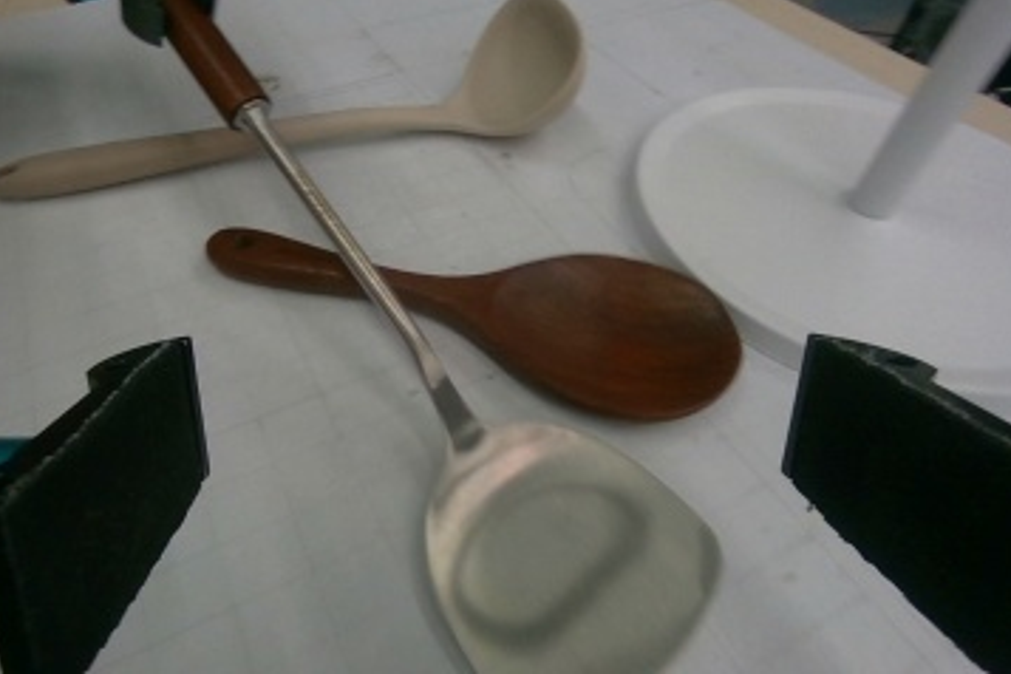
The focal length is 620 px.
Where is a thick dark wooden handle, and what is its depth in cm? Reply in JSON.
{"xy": [225, 77], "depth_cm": 20.0}
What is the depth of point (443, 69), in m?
0.38
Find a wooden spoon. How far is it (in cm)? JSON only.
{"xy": [610, 329], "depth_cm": 23.1}
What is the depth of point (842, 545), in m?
0.19
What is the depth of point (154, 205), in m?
0.29
